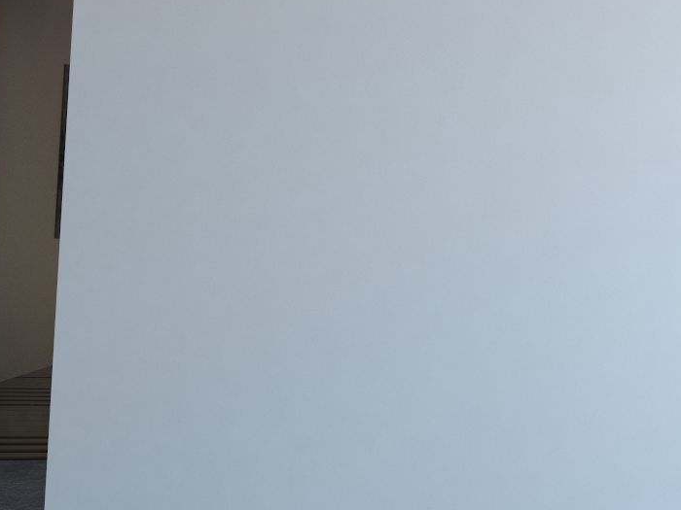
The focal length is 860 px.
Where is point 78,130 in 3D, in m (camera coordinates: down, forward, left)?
(-0.27, 1.93, 0.56)

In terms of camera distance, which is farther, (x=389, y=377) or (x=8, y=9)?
(x=8, y=9)

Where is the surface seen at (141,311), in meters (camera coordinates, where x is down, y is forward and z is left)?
(0.12, 1.92, 0.42)

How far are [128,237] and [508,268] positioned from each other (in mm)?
829

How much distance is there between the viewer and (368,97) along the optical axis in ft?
6.24

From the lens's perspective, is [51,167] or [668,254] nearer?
[668,254]

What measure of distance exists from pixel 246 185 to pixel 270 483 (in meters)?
0.65

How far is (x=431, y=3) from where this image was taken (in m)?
1.90

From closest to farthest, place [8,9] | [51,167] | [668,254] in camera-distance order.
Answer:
[668,254], [8,9], [51,167]

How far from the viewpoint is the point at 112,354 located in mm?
1926

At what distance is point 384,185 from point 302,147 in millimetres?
199

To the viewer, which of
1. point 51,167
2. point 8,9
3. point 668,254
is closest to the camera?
point 668,254

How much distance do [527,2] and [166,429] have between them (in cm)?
123

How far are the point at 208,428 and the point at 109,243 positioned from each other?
45cm

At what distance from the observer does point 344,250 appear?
6.24ft

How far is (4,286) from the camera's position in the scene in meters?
5.29

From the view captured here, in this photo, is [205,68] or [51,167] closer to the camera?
[205,68]

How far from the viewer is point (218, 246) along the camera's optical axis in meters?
1.92

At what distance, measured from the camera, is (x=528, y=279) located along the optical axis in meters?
1.88

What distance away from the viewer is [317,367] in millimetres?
1904

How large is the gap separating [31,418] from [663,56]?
11.2 ft

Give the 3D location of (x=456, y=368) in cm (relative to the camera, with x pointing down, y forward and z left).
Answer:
(25, 189, -26)

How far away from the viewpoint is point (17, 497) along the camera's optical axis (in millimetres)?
2922
